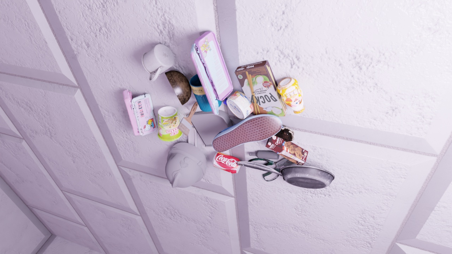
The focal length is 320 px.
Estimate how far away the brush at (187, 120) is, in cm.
111.6
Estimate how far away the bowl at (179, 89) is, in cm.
107.3
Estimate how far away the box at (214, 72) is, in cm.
95.2
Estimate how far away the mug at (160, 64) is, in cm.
103.0
